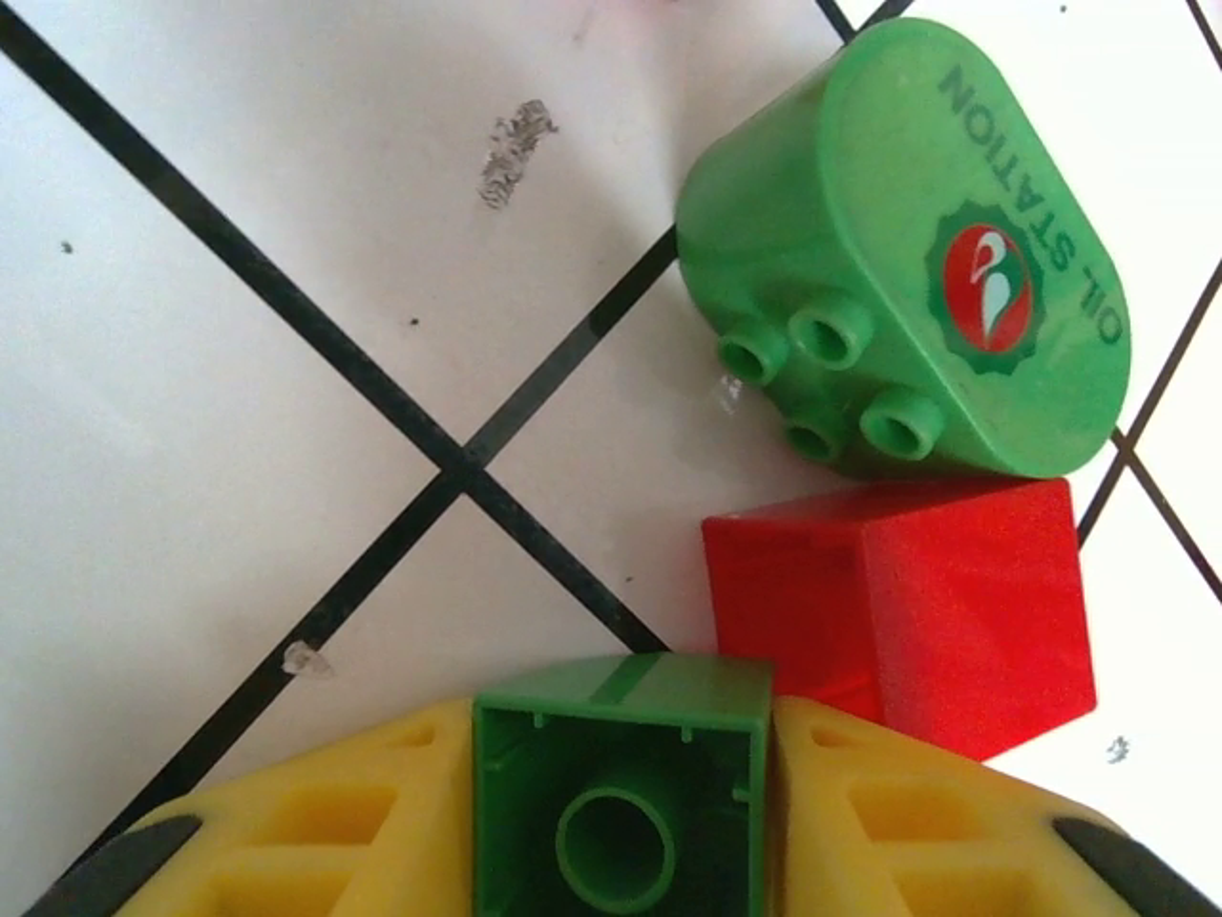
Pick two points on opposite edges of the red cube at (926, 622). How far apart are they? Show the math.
Real size ≈ 4.8 cm
Endpoints: (718, 649), (1084, 602)
Size in pixels = sqrt((1084 - 718)^2 + (649 - 602)^2) = 369 px
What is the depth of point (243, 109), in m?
0.086
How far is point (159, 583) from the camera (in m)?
0.080
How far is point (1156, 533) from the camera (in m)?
0.160
